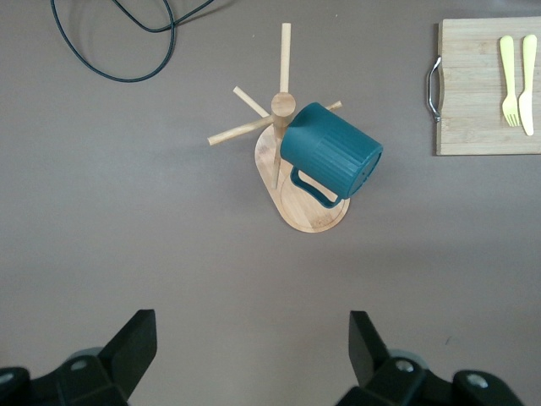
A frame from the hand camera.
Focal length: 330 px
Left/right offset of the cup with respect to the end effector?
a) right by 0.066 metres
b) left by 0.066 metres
a
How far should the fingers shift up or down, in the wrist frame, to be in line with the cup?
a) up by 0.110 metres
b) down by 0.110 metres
a
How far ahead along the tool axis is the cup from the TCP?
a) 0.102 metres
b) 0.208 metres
b
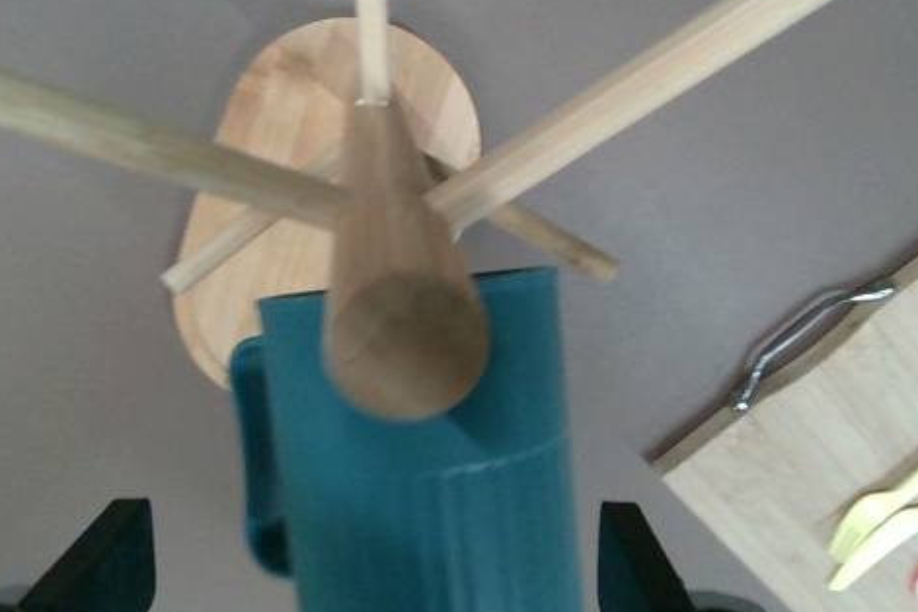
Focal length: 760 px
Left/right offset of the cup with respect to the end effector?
Right by 0.010 metres.
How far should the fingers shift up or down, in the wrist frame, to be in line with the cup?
Up by 0.004 metres.
